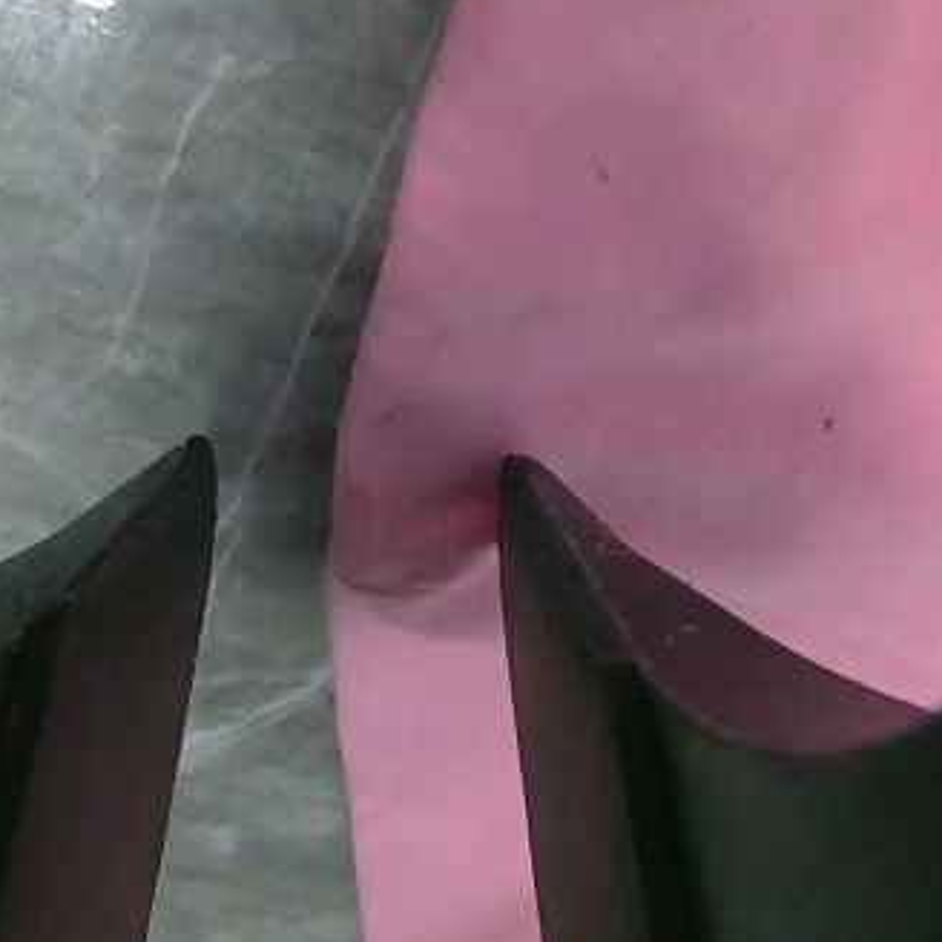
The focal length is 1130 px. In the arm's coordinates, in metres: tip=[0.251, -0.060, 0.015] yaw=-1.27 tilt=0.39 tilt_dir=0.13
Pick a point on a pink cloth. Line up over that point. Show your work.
Pink cloth: at (857, 213)
Spot straight below the gripper: (352, 448)
Error right in the picture: about 0.062 m
Error up in the picture: about 0.035 m
Picture right, in the arm's axes = (cos(yaw), sin(yaw)) = (cos(-1.27), sin(-1.27)) = (0.296, -0.955)
Picture up, in the arm's axes = (-sin(yaw), cos(yaw)) = (0.955, 0.296)
Move = error right * picture right + error up * picture up = 0.062 * (0.296, -0.955) + 0.035 * (0.955, 0.296) = (0.052, -0.049) m
Goal = tip + move = (0.251, -0.060) + (0.052, -0.049) = (0.303, -0.109) m
Distance to move = sqrt(0.052^2 + (-0.049)^2) = 0.071 m
Lined up before the move (within 0.02 m)? 0.071 >= 0.02, so no
